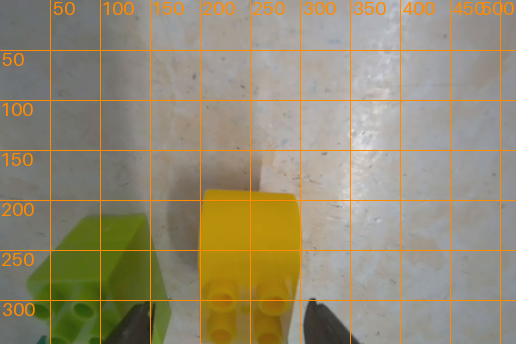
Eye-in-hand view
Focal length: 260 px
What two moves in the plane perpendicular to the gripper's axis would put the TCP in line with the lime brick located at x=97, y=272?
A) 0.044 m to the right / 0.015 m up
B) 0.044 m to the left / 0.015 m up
B
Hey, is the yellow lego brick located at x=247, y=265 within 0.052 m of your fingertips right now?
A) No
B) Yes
B
